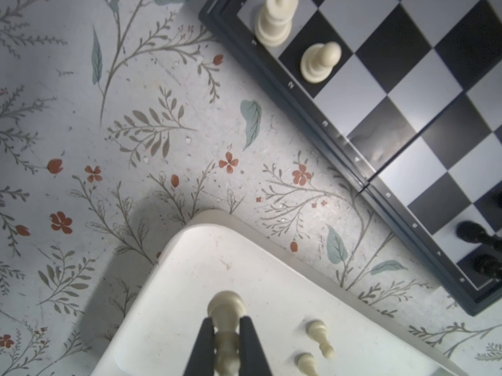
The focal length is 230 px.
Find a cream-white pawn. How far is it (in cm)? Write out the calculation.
Location: (320, 58)
Edge pixels: (305, 79), (332, 42)
Size in the image = sqrt((332 - 305)^2 + (79 - 42)^2) = 46 px
Physical size ≈ 2.0 cm
Distance = focal length * physical size / size in the image = 230 * 2.0 / 46 = 10.0 cm
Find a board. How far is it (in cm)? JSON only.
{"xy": [428, 116], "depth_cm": 12.5}
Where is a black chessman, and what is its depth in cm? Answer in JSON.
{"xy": [488, 265], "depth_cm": 14.5}
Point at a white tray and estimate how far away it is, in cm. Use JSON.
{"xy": [385, 367], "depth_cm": 20.0}
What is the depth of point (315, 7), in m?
0.113
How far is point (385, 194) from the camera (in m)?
0.138
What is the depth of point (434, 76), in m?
0.120
